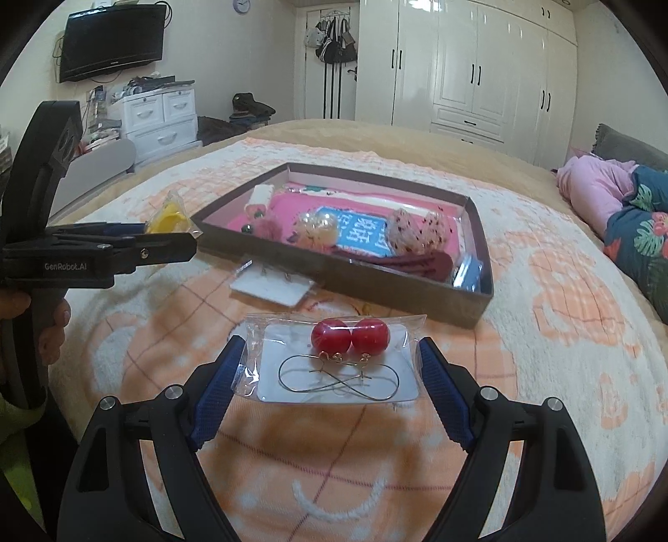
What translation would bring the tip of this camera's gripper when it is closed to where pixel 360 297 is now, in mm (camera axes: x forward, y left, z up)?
(83, -23, 17)

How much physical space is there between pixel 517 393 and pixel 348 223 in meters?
0.25

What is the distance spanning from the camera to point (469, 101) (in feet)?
5.88

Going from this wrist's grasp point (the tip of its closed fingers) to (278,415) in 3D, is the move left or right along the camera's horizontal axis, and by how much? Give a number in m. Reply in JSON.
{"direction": "left", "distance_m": 0.031}

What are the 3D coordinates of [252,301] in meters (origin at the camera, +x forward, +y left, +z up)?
(0.201, 0.064, -0.022)

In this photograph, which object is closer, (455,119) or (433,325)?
(433,325)

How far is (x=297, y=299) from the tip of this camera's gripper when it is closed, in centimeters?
7.1

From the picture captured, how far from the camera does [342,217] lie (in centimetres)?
31.7

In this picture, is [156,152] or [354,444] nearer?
[354,444]

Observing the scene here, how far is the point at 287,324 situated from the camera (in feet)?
0.39

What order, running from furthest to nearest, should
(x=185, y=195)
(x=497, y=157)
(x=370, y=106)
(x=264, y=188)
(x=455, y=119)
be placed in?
(x=370, y=106) > (x=455, y=119) > (x=497, y=157) > (x=185, y=195) > (x=264, y=188)

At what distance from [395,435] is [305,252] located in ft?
0.48

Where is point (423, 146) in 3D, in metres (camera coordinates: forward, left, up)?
(0.863, -0.359, 0.496)

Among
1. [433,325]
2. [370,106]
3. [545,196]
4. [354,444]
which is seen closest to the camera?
[354,444]

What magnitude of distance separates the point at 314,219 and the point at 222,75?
2418 mm

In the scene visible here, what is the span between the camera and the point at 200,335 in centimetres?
17.0

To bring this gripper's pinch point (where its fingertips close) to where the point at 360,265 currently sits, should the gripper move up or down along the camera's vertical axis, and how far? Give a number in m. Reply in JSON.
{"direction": "up", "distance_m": 0.043}

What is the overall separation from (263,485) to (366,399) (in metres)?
0.07

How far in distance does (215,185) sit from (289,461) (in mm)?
437

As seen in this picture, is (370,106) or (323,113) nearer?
(370,106)

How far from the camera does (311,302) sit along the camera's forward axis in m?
0.21

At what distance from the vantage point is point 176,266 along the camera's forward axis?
0.23m

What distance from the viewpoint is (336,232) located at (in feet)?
0.84

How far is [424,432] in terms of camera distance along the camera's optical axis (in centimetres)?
11.9

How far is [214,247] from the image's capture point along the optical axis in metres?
0.25

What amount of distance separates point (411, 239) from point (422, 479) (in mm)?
199

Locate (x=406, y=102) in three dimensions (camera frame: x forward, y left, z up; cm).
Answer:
(205.8, -74.0, 170.5)
